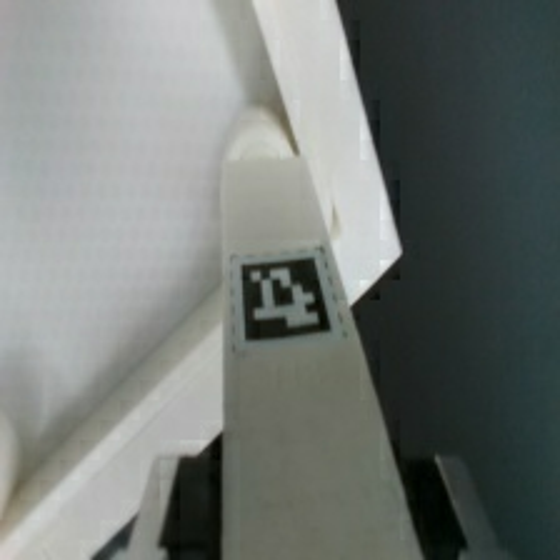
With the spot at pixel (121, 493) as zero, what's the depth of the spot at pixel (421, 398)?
Around 4.0 cm

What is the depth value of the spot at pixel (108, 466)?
Around 18.6 cm

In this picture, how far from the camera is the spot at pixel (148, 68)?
Around 17.3 cm

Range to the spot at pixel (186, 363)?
Around 17.7 cm

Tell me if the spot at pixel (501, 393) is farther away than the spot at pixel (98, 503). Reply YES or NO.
YES

